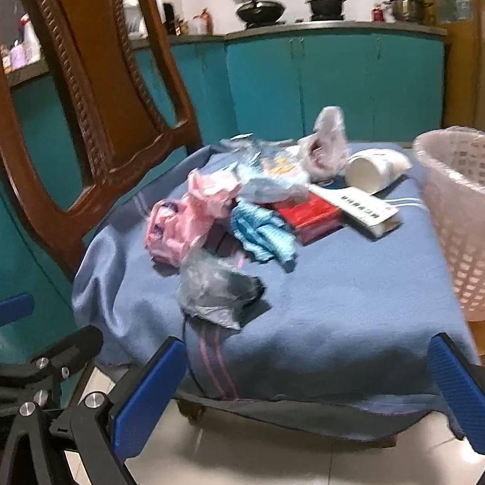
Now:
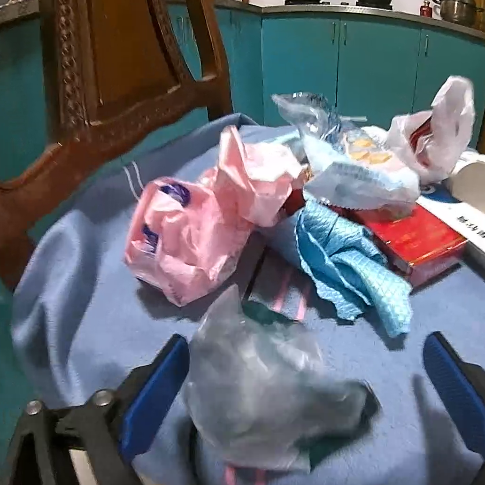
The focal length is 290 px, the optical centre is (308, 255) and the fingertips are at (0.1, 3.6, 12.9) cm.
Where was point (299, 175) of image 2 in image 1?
[234, 188]
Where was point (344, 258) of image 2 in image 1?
[261, 229]
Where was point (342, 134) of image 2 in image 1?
[263, 159]
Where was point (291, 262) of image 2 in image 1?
[232, 234]
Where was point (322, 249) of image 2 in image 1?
[249, 226]
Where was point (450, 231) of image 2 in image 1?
[330, 206]
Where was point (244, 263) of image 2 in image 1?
[212, 239]
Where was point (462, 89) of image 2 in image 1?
[333, 113]
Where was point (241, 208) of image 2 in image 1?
[203, 210]
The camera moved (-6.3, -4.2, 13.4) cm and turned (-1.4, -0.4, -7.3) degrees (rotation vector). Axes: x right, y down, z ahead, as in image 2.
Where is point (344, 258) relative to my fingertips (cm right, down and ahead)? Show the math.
Same point in image 1: (261, 229)
Lens distortion: small
With the camera's turn undone = (261, 229) rotated by (1.4, 0.4, 7.3) degrees = (267, 216)
Shift in x = 267 - 344 = -77 px
Pixels from centre = 267 - 308 = -41 px
Depth = (focal length · move right - pixels from centre · move ahead) / shift = (290 · (-6.3) - (-41) · 13.4) / (-77) = (-1827 - (-549.4)) / (-77) = -1277.6 / (-77) = 16.6 cm
Right of the camera = (x - centre x) · depth / focal length = (344 - 308) · 16.6 / 290 = 2.1 cm
Down from the camera = (y - centre y) · depth / focal length = (258 - 255) · 16.6 / 290 = 0.2 cm
From the fingertips = (right, down, depth) - fingertips = (2.1, 0.2, 16.6) - (0.1, 3.6, 12.9) = (2.0, -3.4, 3.7) cm
Is that point where the fingertips would close? no
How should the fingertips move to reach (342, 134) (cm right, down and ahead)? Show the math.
Same point in image 1: (263, 159)
Lens distortion: too large to triangulate
Estimated depth ≈ 20.4 cm
Right of the camera ≈ 2.6 cm
Down from the camera ≈ -9.1 cm
From the fingertips = (right, down, depth) - fingertips = (2.6, -9.1, 20.4) - (0.1, 3.6, 12.9) = (2.5, -12.7, 7.5) cm
Is that point where the fingertips would close? no
